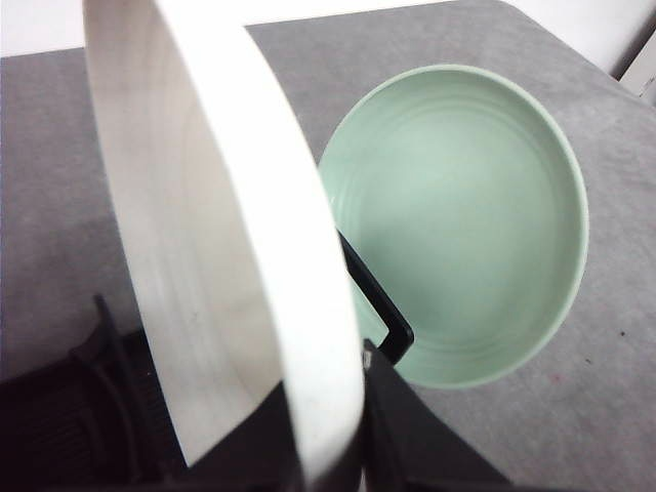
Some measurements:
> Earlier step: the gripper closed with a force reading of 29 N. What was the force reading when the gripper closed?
29 N
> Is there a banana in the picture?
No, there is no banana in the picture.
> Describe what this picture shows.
A whitish dish is seen nearly edge-on close to the camera, with black gripper parts around it and a pale green dish lying on a gray surface behind.
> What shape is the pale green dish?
The pale green dish is round.
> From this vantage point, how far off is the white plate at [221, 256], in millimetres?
About 177 mm.
